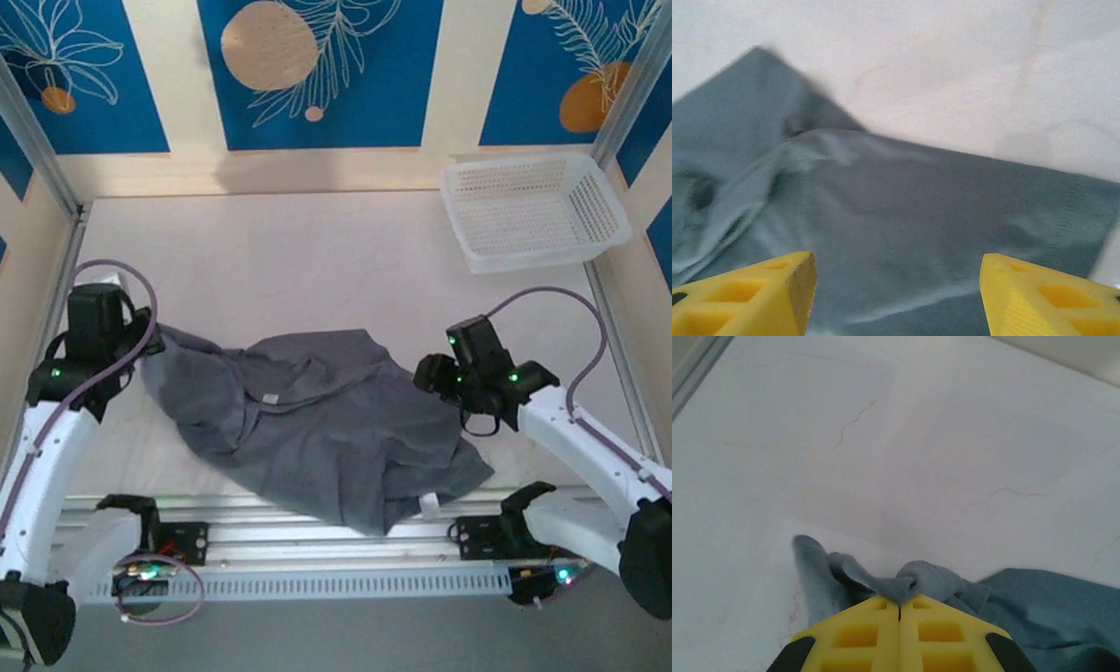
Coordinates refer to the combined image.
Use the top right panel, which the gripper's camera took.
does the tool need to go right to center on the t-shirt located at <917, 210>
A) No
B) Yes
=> B)
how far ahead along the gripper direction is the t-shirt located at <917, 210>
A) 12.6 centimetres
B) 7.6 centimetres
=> B)
